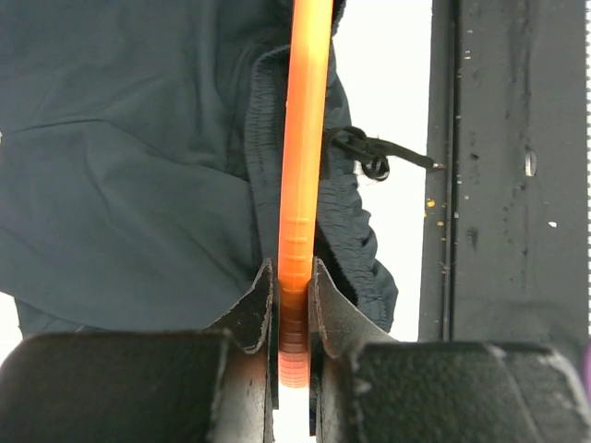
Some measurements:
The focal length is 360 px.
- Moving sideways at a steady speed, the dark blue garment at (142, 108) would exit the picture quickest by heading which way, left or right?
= left
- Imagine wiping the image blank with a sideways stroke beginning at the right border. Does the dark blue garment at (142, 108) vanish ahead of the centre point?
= no
